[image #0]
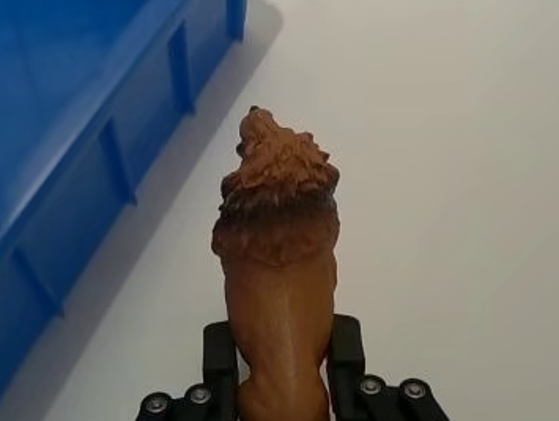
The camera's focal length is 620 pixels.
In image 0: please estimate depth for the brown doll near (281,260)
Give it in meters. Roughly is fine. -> roughly 0.16 m
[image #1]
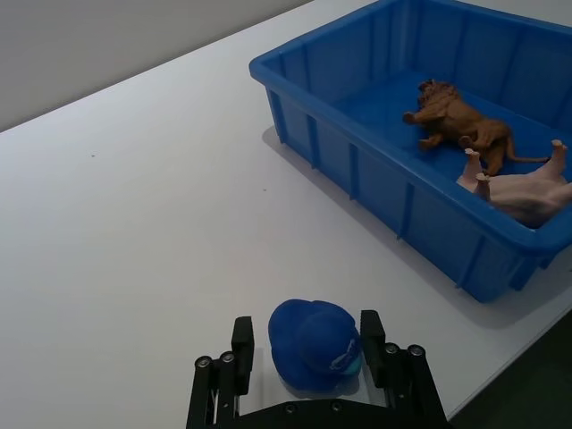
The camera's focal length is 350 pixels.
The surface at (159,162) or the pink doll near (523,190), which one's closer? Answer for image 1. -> the pink doll near (523,190)
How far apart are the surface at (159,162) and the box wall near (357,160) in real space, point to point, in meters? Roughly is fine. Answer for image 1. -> roughly 0.19 m
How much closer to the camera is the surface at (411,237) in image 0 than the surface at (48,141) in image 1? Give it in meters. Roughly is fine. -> 0.13 m
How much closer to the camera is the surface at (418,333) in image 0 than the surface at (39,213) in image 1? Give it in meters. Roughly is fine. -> 0.08 m
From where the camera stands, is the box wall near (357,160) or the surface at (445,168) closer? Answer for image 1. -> the box wall near (357,160)
